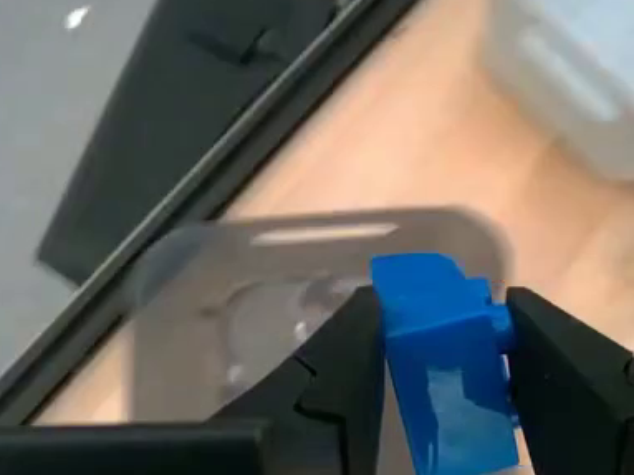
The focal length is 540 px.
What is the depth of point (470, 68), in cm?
29.9
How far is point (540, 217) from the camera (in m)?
0.278
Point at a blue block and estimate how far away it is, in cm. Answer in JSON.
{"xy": [449, 336], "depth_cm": 9.0}
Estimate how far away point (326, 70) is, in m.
0.281
